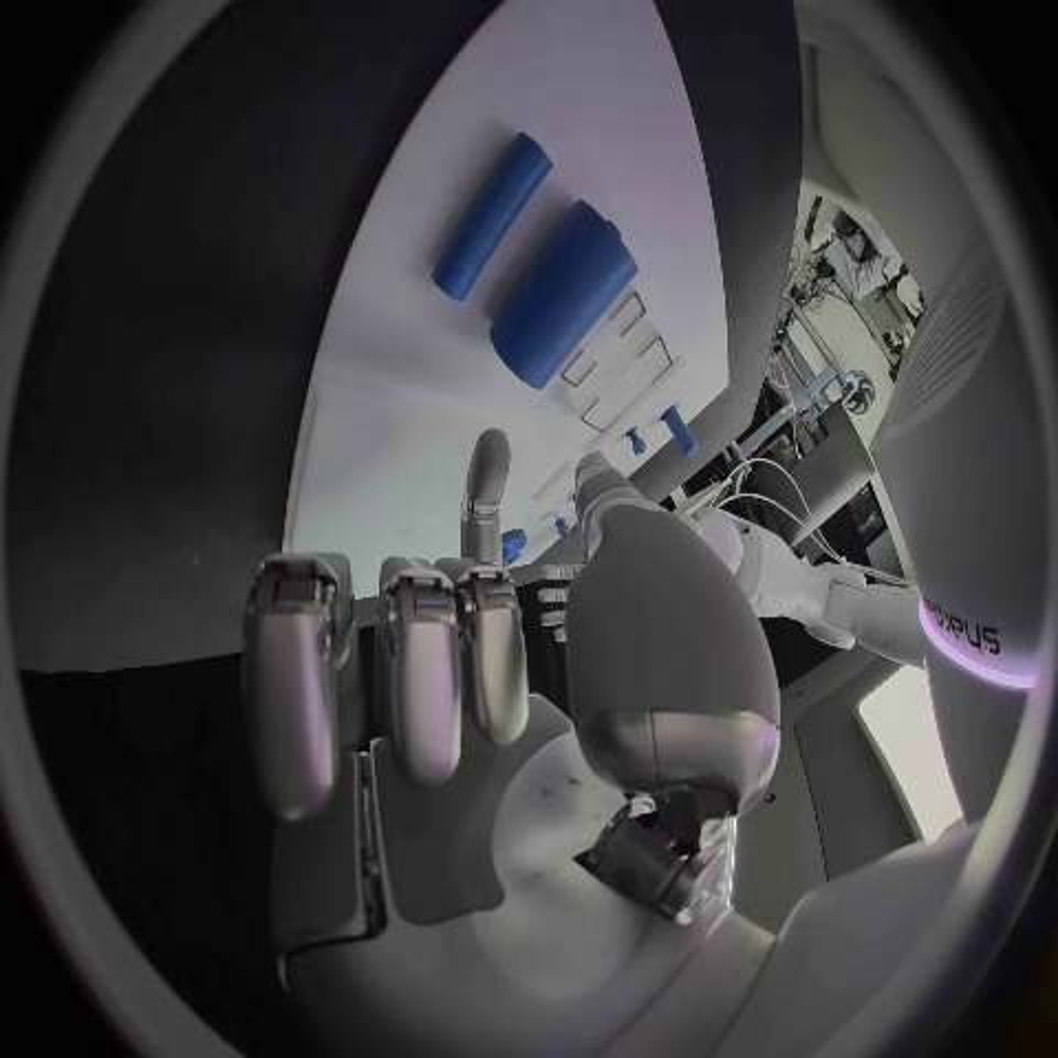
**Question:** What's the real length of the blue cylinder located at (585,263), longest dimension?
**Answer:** Best guess, 6.0 cm.

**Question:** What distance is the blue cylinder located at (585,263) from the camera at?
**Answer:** Roughly 8.9 cm.

